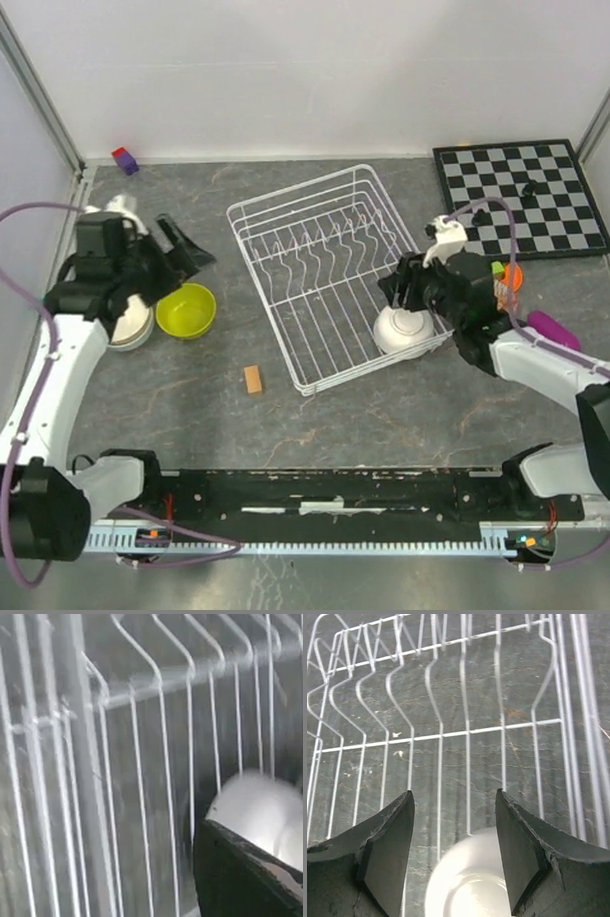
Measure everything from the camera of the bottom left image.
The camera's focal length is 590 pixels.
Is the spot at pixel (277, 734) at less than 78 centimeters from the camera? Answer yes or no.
yes
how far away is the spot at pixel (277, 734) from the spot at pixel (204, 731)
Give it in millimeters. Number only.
113
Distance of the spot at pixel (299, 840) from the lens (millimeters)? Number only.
494
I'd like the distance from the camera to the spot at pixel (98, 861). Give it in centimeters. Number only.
43.8
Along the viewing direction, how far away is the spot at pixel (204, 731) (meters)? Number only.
0.511
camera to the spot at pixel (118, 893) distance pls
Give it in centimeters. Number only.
45.7
